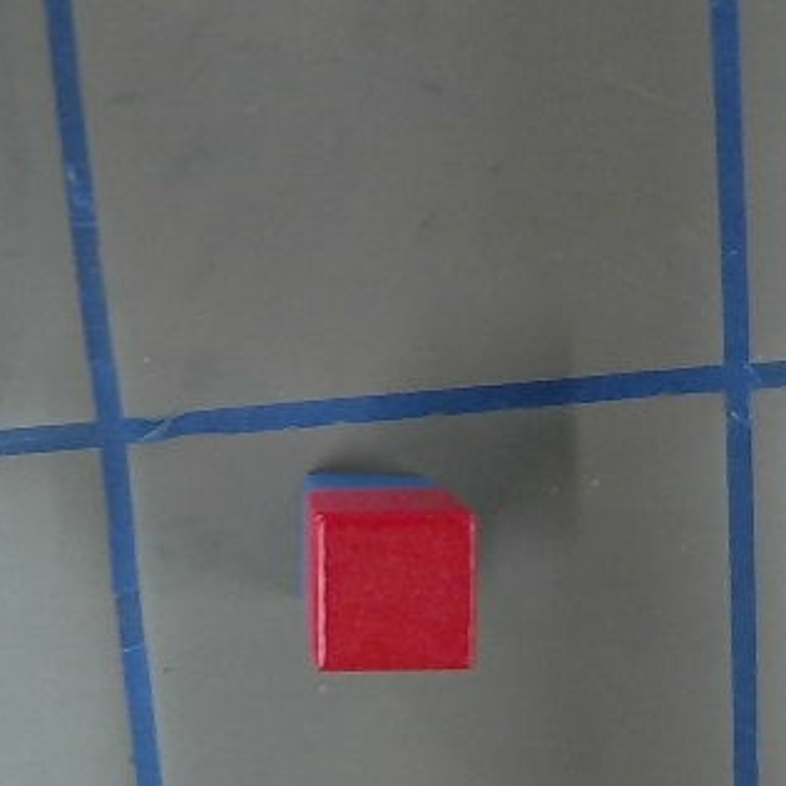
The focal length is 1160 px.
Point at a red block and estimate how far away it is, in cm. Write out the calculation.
Location: (394, 550)
Opposite edges: (309, 578), (473, 578)
Span in pixels = 473 - 309 = 164 px
Actual span: about 4.9 cm
Distance from the camera = focal length * actual span / span in pixels = 1160 * 4.9 / 164 = 34.7 cm
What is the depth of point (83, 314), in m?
0.429
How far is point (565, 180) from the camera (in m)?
0.424
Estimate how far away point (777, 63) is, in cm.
41.9
